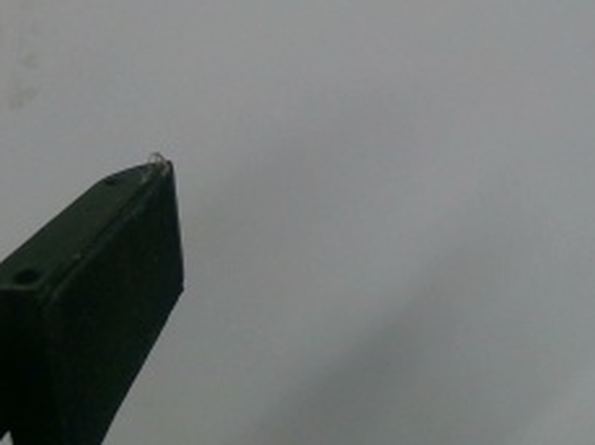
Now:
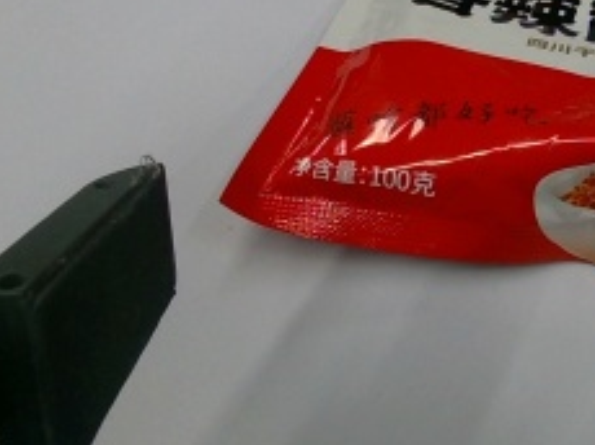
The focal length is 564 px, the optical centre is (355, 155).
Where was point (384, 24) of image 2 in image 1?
out of view
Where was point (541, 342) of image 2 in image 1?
out of view
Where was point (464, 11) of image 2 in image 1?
out of view
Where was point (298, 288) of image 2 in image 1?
out of view
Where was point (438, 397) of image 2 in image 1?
out of view
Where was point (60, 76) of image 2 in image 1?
out of view
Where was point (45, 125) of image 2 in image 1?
out of view
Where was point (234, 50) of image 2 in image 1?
out of view
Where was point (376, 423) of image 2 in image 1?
out of view
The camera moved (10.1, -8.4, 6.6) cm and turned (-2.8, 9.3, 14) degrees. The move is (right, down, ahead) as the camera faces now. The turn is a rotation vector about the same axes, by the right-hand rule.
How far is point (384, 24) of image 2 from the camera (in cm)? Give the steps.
Match in image 1: out of view, so can't triangulate
Estimated depth ≈ 17.6 cm
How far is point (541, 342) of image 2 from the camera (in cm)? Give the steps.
Match in image 1: out of view, so can't triangulate
Estimated depth ≈ 12.8 cm
